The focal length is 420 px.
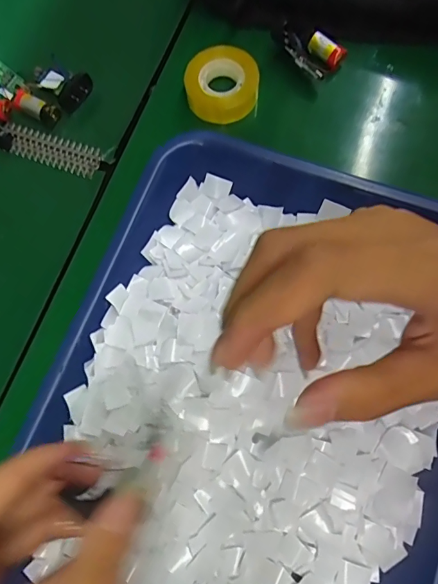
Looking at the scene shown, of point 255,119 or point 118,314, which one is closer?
point 118,314

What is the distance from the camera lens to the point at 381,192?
27.9 cm

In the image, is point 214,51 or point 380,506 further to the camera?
point 214,51

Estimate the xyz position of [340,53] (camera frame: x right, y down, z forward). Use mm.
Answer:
(96, -187, 328)

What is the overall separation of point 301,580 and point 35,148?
35.8 centimetres

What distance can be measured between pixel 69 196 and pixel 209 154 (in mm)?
121

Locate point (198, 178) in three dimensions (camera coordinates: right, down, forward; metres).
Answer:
(-0.015, -0.084, 0.310)

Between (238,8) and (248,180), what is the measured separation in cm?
15.1

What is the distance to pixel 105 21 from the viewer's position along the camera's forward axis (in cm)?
40.4

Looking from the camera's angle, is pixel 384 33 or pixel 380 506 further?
pixel 384 33

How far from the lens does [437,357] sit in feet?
0.49

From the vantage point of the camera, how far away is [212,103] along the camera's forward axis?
0.33m

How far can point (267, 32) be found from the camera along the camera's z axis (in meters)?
0.34

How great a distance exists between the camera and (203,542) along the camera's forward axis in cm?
24.9

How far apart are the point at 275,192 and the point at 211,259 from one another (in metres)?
0.07

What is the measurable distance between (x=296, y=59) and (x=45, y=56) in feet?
0.92

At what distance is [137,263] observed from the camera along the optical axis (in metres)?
0.29

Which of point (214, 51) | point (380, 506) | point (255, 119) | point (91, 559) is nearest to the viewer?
point (91, 559)

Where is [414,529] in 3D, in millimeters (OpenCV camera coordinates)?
(109, 133, 233)

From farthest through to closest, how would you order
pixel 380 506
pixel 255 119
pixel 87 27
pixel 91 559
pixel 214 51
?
pixel 87 27
pixel 255 119
pixel 214 51
pixel 380 506
pixel 91 559

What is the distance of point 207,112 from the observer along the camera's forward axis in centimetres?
33.0

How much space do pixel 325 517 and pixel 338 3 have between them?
377 millimetres

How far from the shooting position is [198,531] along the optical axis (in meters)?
0.25
